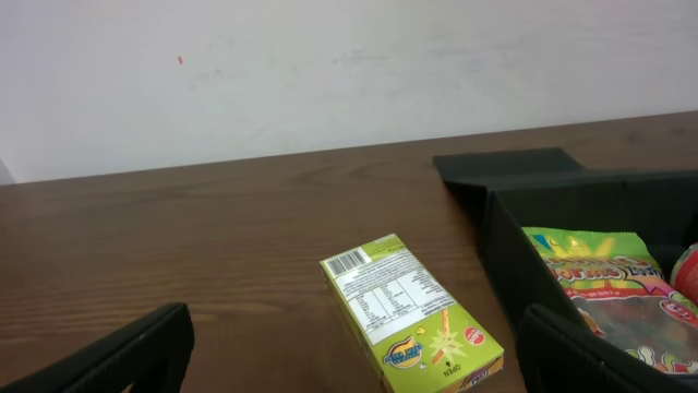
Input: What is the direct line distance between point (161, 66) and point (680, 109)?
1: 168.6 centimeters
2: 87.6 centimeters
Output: 2
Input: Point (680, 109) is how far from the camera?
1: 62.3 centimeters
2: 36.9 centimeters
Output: 1
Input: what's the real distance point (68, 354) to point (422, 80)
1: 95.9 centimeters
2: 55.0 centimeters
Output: 2
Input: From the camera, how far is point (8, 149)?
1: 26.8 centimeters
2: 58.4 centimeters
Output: 2
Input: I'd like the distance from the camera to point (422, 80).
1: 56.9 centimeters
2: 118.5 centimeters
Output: 1
